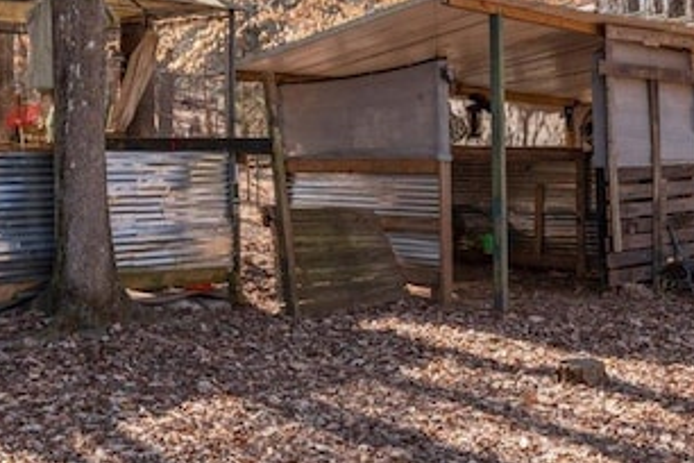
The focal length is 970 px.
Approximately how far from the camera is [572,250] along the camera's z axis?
9560 mm

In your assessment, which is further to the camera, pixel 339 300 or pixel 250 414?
pixel 339 300

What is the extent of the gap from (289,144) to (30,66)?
356cm

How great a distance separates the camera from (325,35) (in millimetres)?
7877

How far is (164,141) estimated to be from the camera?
710 cm

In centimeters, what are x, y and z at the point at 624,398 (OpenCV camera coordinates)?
(149, 89, 550)

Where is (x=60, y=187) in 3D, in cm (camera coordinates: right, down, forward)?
(-187, -29, 618)

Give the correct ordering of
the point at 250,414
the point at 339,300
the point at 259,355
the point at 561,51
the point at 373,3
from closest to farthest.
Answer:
the point at 250,414, the point at 259,355, the point at 339,300, the point at 561,51, the point at 373,3

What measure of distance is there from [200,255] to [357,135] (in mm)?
2238

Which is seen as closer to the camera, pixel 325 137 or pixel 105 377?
pixel 105 377

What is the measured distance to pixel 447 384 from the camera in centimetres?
566

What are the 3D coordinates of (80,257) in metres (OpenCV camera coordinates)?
(-1.71, 0.17, 6.13)

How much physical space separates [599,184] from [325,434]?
4.92m

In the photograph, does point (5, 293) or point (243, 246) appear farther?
point (243, 246)

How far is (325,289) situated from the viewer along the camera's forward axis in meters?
7.46

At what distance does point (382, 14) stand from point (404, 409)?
10.6ft

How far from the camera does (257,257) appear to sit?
31.4ft

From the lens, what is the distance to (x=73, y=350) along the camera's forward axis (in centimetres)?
576

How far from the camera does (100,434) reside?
450cm

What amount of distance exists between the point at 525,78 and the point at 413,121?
265cm

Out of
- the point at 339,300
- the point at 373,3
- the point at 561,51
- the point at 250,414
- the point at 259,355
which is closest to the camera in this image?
the point at 250,414

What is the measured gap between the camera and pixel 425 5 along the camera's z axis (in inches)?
277

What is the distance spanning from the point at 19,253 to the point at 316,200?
3525 mm
